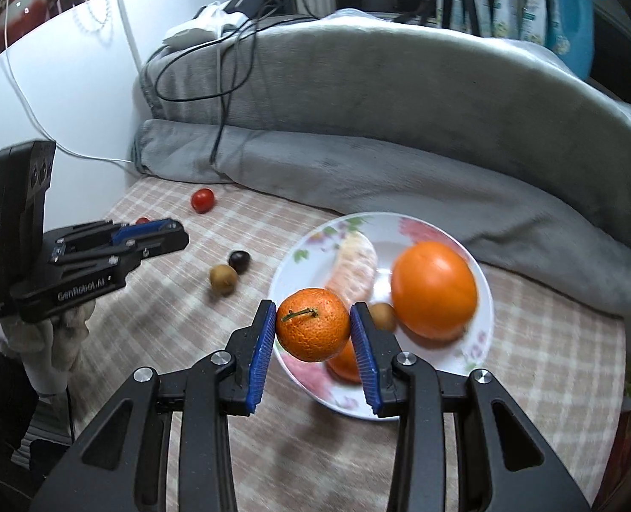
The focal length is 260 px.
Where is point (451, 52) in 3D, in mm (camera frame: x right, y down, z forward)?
(118, -171, 150)

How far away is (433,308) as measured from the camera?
6.25 inches

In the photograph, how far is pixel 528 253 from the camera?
202mm

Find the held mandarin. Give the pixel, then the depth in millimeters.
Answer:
[313, 325], 111 millimeters

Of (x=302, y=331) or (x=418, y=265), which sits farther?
(x=418, y=265)

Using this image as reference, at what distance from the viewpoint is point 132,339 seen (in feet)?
0.714

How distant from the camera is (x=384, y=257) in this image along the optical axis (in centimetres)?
23.9

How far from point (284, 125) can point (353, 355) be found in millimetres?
278

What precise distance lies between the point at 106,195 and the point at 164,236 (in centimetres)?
36.9

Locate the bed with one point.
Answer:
[542,357]

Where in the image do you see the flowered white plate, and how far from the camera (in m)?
(285, 280), 0.215 m

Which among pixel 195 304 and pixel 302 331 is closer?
pixel 302 331

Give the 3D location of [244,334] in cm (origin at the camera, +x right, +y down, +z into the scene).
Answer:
(-2.7, 3.0, 9.5)

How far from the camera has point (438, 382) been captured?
0.067 metres

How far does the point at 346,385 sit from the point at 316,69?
28.9cm

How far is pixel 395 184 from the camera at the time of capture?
251 millimetres

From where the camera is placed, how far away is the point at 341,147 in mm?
261

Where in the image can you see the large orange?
[435,289]

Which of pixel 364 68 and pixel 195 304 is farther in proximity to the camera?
pixel 195 304

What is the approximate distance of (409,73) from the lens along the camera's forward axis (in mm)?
185

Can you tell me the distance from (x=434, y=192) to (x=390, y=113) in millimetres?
91

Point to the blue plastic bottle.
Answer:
(572, 29)
